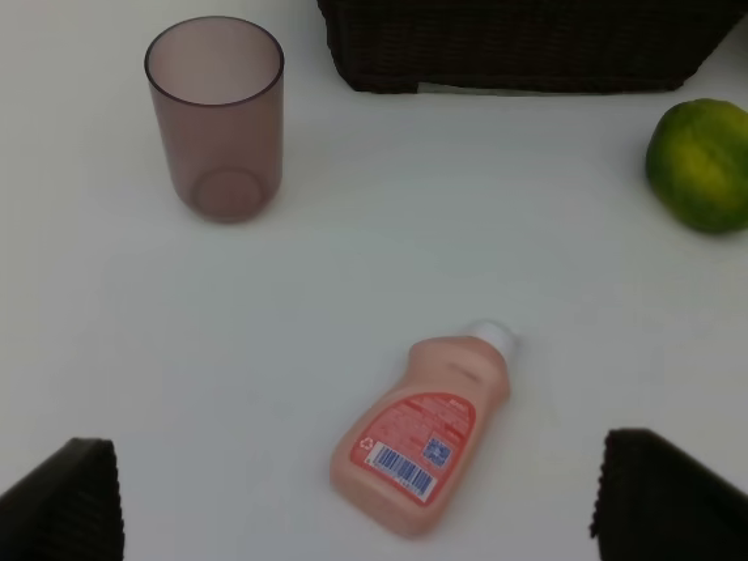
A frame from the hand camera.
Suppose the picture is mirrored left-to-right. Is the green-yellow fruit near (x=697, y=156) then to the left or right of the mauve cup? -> Left
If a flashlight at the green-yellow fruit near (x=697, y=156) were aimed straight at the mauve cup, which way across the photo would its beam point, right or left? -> Left
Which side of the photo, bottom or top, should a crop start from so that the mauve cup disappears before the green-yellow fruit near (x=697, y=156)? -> Top
